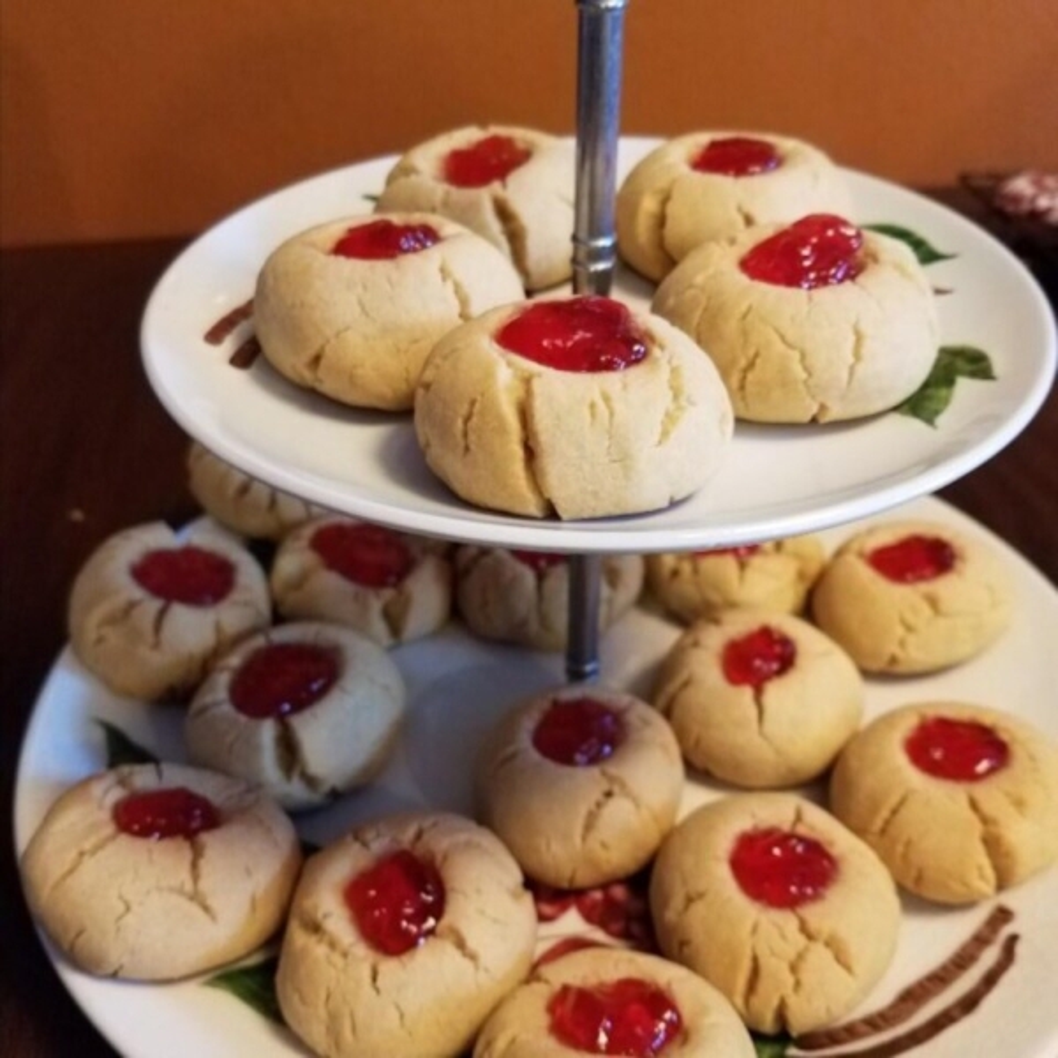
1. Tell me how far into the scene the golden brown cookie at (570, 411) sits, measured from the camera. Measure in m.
I'd say 0.32 metres.
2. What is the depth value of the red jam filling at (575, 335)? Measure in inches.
It's roughly 13 inches from the lens.
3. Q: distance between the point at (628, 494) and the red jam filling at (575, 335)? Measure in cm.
Around 3 centimetres.
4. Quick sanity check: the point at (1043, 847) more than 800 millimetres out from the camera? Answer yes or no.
No.
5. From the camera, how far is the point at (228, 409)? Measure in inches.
Roughly 14 inches from the viewpoint.
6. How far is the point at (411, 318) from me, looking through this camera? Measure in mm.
I'd say 352 millimetres.
